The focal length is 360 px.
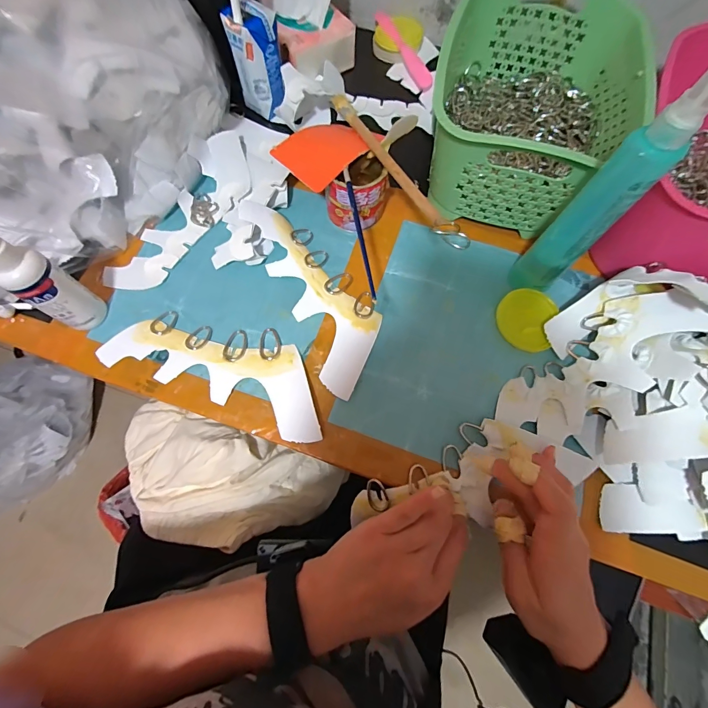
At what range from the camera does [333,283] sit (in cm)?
37.8

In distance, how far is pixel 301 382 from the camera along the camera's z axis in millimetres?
340

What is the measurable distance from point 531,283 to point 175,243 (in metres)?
0.386

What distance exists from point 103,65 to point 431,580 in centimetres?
50.6

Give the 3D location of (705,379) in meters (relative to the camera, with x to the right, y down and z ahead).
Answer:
(0.280, 0.019, 0.285)

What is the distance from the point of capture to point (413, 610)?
260mm

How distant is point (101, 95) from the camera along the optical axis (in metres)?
0.318

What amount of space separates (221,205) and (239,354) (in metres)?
0.180

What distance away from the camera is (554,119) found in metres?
0.397

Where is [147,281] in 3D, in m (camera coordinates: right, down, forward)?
(-0.218, -0.078, 0.376)

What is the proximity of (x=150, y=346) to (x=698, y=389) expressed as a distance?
1.580ft

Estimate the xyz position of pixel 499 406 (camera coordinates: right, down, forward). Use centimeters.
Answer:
(13.8, 4.8, 34.1)

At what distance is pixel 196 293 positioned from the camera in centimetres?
37.9

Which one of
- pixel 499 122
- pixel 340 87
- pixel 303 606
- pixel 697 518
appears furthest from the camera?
pixel 340 87

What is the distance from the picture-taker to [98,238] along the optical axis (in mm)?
373

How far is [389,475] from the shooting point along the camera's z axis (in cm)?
32.5

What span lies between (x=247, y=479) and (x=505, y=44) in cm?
61.0

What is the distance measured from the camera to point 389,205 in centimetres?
41.2

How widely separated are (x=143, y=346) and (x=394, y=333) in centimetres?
25.0

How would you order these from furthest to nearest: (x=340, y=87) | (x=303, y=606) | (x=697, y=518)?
(x=340, y=87)
(x=697, y=518)
(x=303, y=606)

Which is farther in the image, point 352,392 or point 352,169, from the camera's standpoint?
point 352,169

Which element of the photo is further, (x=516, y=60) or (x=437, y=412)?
(x=516, y=60)
